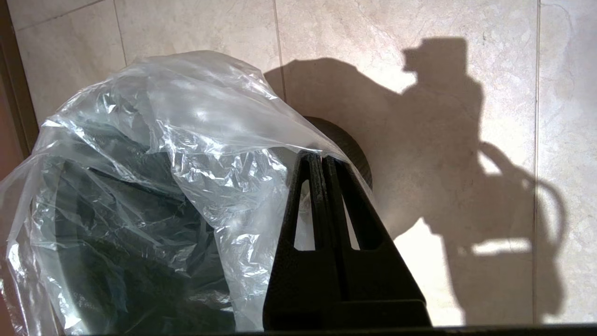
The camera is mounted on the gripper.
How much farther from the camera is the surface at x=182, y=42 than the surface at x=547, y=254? approx. 14.6 centimeters
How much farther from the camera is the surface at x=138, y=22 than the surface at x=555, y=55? approx. 21.5 centimeters
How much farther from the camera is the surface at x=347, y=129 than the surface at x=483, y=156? approx. 5.9 centimeters
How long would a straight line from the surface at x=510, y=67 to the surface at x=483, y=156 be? approx. 10.0 centimeters
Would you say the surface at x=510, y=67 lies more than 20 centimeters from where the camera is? yes
